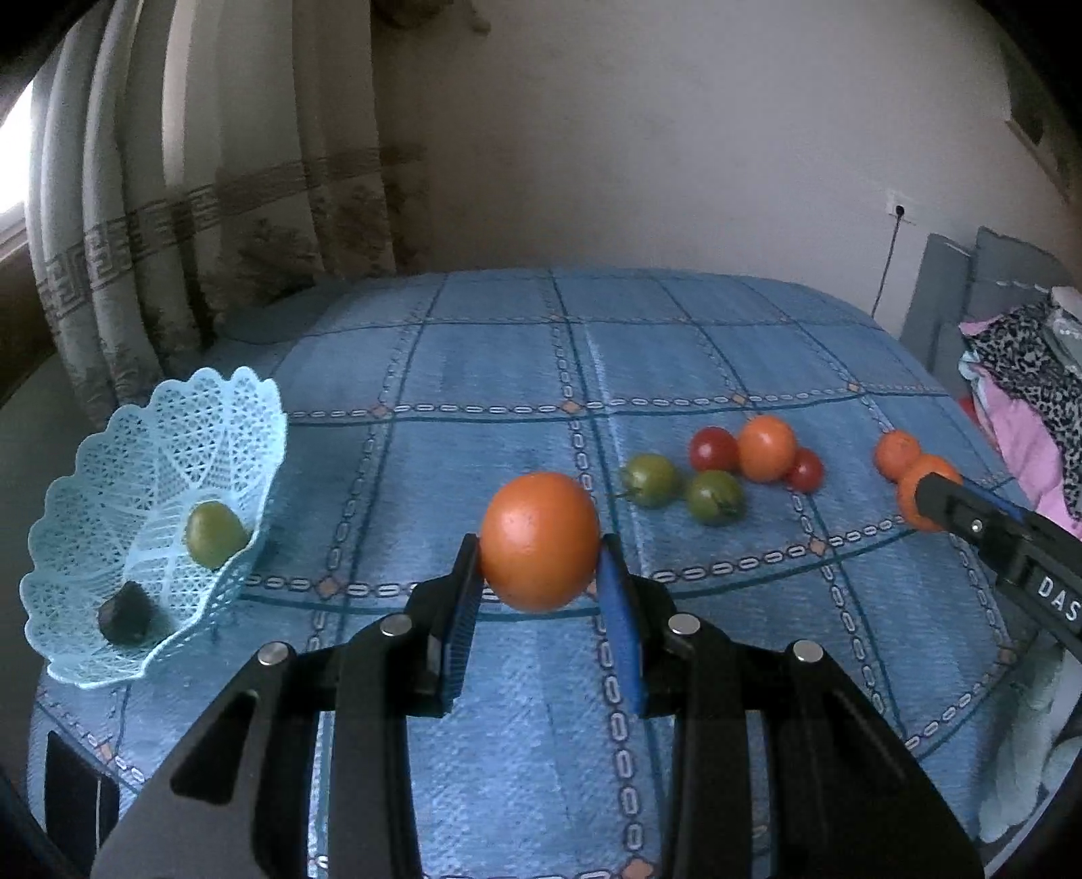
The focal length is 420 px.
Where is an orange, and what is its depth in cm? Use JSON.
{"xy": [539, 529], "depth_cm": 10.7}
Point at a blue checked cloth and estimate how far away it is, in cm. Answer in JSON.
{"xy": [430, 389], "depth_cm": 28.3}
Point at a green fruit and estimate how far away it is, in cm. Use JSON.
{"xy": [715, 499], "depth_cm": 19.1}
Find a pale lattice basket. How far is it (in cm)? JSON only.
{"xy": [208, 437], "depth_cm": 21.5}
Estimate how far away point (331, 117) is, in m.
0.459
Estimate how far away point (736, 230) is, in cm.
99.5
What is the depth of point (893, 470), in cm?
20.7
